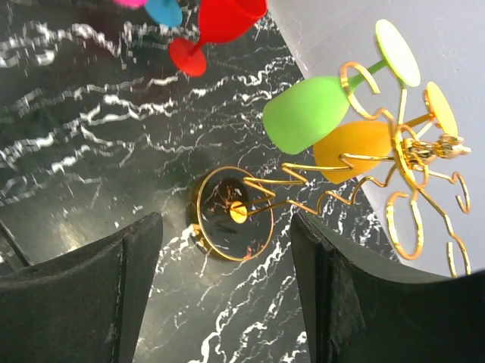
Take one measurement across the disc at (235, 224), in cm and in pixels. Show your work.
True span: about 15.2 cm
Edges: (212, 172), (251, 259)
Span in pixels = sqrt((251 - 212)^2 + (259 - 172)^2) = 95 px
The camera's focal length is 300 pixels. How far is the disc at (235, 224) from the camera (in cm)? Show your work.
Depth = focal length * true span / span in pixels = 300 * 15.2 / 95 = 48.0 cm
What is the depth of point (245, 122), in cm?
58.1
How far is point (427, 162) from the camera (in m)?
0.282
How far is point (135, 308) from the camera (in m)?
0.111
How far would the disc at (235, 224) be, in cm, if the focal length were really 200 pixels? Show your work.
Depth = focal length * true span / span in pixels = 200 * 15.2 / 95 = 32.0 cm
